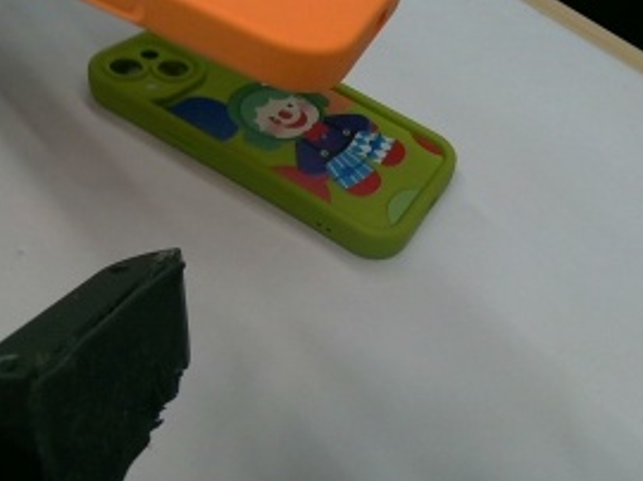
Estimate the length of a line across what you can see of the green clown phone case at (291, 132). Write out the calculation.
Actual size: about 15.1 cm
Edges: (129, 38), (427, 212)
Apparent size = sqrt((427 - 129)^2 + (212 - 38)^2) = 345 px
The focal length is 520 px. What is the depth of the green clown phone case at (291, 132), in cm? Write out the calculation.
Depth = focal length * actual size / apparent size = 520 * 15.1 / 345 = 22.8 cm
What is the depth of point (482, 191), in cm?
23.9
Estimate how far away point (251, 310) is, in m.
0.17
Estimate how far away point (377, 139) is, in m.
0.23
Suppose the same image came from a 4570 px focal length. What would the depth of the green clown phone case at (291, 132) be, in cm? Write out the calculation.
Depth = focal length * actual size / apparent size = 4570 * 15.1 / 345 = 200.0 cm
